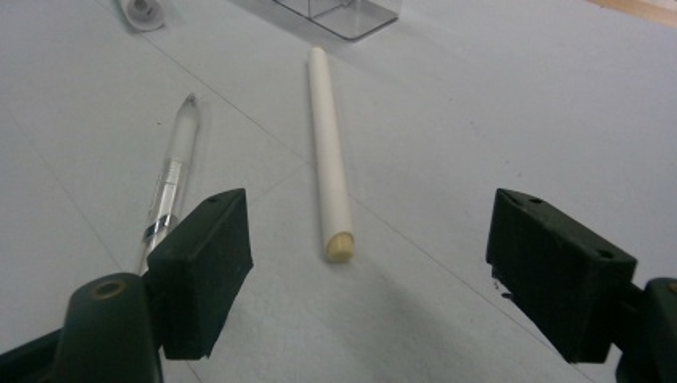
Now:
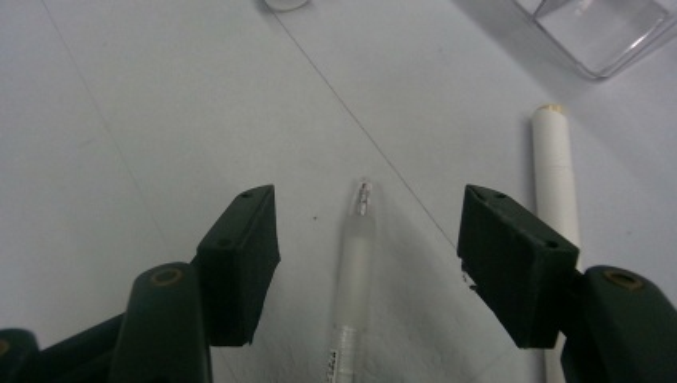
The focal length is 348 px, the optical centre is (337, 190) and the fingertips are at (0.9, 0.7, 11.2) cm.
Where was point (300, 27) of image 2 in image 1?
[158, 38]
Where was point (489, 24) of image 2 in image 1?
[284, 25]
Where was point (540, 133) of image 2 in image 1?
[310, 61]
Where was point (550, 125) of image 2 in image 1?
[314, 55]
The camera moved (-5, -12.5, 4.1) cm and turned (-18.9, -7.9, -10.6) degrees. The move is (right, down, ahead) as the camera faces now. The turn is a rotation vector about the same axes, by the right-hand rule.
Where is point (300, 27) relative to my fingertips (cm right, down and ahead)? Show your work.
Same point in image 1: (158, 38)
Lens distortion: small
With the camera's turn undone = (158, 38) rotated by (18.9, 7.9, 10.6) degrees = (227, -147)
Parallax in y = -147 - 27 = -174 px
Pixels from centre = -147 - 190 = -337 px
Depth = (focal length * move down - pixels from centre * move ahead) / parallax = (348 * (-12.5) - (-337) * 4.1) / (-174) = (-4350 - (-1381.7)) / (-174) = -2968.3 / (-174) = 17.1 cm
Right of the camera = (x - centre x) * depth / focal length = (300 - 337) * 17.1 / 348 = -1.8 cm
Down from the camera = (y - centre y) * depth / focal length = (27 - 190) * 17.1 / 348 = -8.0 cm
Offset = (right, down, depth) - fingertips = (-1.8, -8.0, 17.1) - (0.9, 0.7, 11.2) = (-2.7, -8.7, 5.9) cm
If I closed now, would that point be between the fingertips? no
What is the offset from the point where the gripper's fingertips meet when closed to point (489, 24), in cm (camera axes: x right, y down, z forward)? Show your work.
Same point in image 1: (284, 25)
Lens distortion: small
With the camera's turn undone = (284, 25) rotated by (18.9, 7.9, 10.6) degrees = (377, -152)
Parallax in y = -152 - 24 = -176 px
Pixels from centre = -152 - 190 = -342 px
Depth = (focal length * move down - pixels from centre * move ahead) / parallax = (348 * (-12.5) - (-342) * 4.1) / (-176) = (-4350 - (-1402.2)) / (-176) = -2947.8 / (-176) = 16.7 cm
Right of the camera = (x - centre x) * depth / focal length = (489 - 337) * 16.7 / 348 = 7.3 cm
Down from the camera = (y - centre y) * depth / focal length = (24 - 190) * 16.7 / 348 = -8.0 cm
Offset = (right, down, depth) - fingertips = (7.3, -8.0, 16.7) - (0.9, 0.7, 11.2) = (6.4, -8.7, 5.5) cm
If I closed now, would that point be between the fingertips? no
